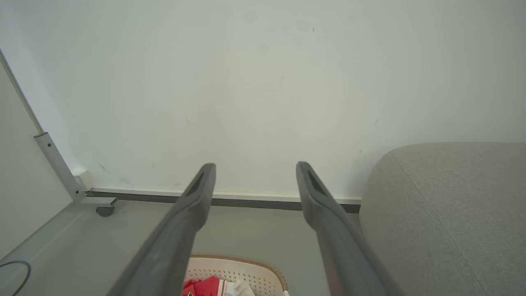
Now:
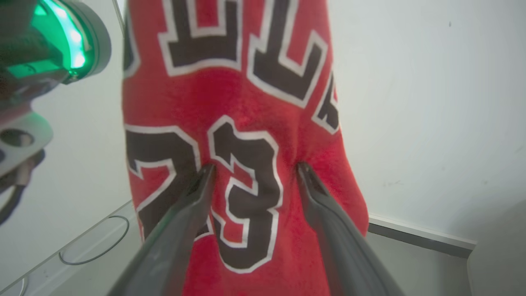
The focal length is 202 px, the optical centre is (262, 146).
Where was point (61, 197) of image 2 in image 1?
out of view
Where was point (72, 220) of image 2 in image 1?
out of view
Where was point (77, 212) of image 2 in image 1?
out of view
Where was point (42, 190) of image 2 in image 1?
out of view
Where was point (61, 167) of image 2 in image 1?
out of view
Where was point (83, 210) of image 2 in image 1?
out of view
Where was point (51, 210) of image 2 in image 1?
out of view
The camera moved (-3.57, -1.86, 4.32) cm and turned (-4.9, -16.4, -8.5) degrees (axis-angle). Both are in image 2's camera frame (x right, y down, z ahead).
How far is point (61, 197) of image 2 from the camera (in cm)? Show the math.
Same point in image 1: out of view, so can't triangulate
Estimated depth ≈ 49.1 cm
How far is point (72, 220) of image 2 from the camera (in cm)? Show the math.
Same point in image 1: out of view, so can't triangulate
Estimated depth ≈ 52.5 cm
